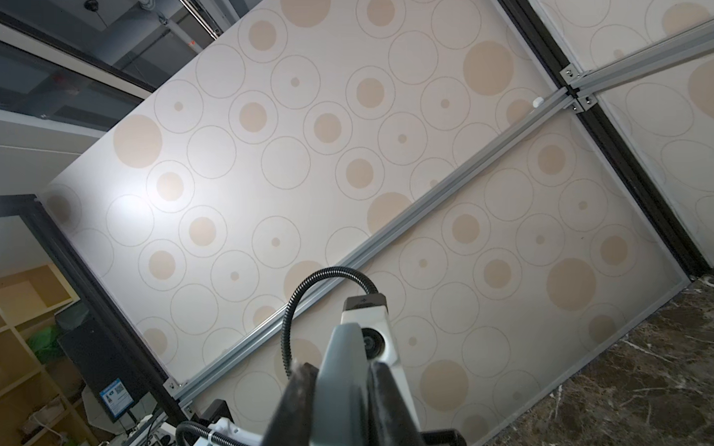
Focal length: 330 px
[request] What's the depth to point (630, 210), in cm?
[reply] 72.8 centimetres
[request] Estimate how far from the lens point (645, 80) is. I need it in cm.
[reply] 56.1 centimetres
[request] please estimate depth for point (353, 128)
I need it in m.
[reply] 0.683 metres
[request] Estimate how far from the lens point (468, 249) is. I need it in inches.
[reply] 28.4 inches
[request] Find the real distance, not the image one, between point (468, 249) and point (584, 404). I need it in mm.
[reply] 308 millimetres
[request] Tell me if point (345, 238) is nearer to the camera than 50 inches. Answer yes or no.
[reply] yes
